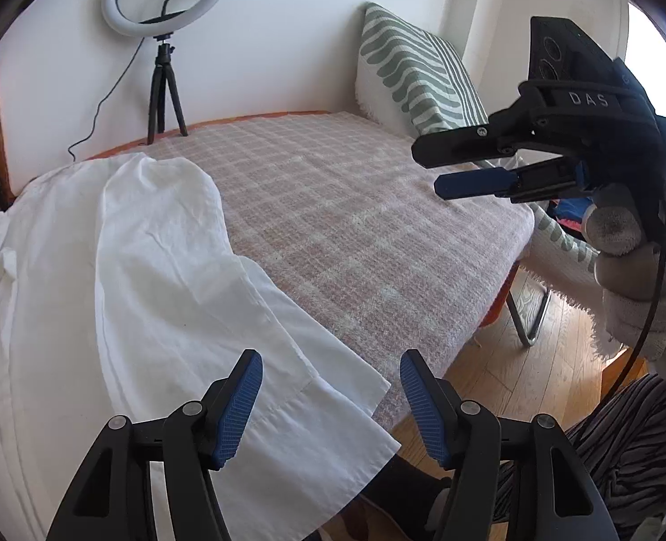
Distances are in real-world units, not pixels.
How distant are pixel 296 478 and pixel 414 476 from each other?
14.39 inches

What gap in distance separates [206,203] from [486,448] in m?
0.28

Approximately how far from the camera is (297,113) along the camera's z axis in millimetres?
660

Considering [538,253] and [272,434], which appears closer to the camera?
[272,434]

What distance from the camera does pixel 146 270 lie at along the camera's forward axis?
0.576 feet

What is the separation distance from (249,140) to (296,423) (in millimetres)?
447

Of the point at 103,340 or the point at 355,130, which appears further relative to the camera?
the point at 355,130

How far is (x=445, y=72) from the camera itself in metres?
0.72

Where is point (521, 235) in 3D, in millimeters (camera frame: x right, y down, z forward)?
(300, -59, 361)

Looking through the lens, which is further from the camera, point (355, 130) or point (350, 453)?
point (355, 130)

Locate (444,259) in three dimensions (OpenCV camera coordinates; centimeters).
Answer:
(11.2, -1.1, 25.9)

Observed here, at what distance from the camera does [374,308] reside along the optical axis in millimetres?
200

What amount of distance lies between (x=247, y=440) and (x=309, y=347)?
0.07m

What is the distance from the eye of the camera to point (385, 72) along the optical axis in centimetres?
62.3

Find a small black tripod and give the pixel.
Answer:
[163,59]

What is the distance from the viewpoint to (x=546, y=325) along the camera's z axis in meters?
0.76

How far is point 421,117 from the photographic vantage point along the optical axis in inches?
24.74

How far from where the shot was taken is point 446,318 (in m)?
0.20
